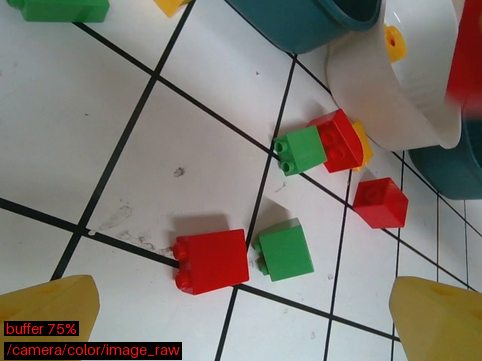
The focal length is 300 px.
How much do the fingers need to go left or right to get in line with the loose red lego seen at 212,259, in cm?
Left 1.7cm.
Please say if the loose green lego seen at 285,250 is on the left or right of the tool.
Right.
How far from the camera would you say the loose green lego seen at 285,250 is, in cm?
About 19.2cm.
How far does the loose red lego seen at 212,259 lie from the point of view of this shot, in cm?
About 16.8cm.
